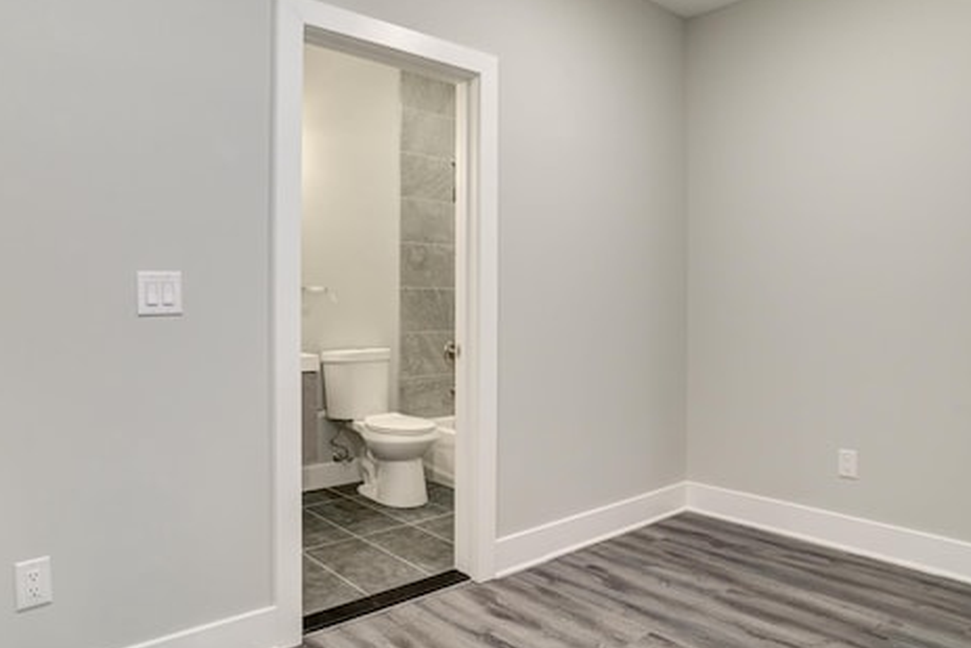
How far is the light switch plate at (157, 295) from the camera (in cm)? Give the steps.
Edge pixels: (136, 293), (182, 293)
Actual size ~ 13.2 cm
Size in the image = 182 - 136 = 46 px
Focal length ~ 680 px
Distance from the camera = focal length * actual size / size in the image = 680 * 13.2 / 46 = 195.1 cm
